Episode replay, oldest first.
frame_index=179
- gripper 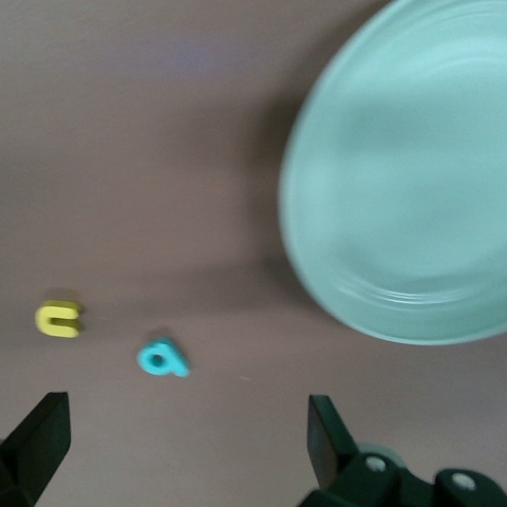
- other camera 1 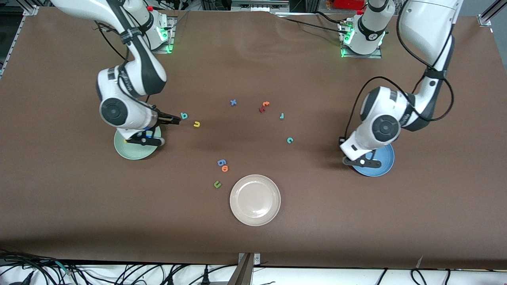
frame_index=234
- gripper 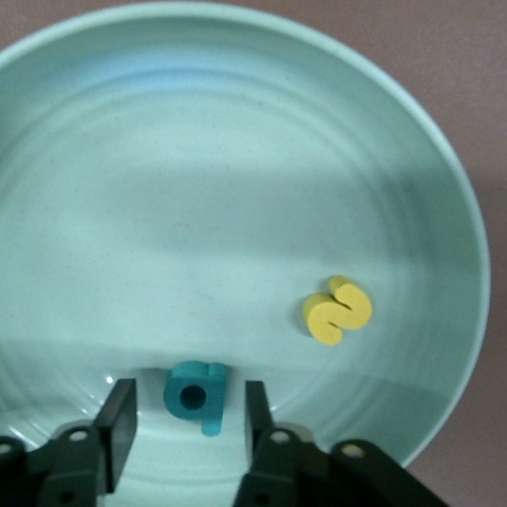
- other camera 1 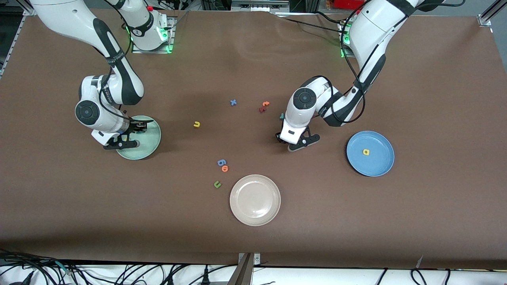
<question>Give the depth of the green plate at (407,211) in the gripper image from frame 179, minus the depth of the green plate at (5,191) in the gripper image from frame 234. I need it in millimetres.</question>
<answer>98 millimeters.</answer>
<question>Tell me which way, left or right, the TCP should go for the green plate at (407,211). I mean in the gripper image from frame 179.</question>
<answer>Right.</answer>
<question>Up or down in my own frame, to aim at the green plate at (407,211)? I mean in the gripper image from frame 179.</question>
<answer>Up.</answer>
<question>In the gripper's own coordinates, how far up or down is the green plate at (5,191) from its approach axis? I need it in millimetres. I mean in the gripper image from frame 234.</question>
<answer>84 millimeters up.</answer>
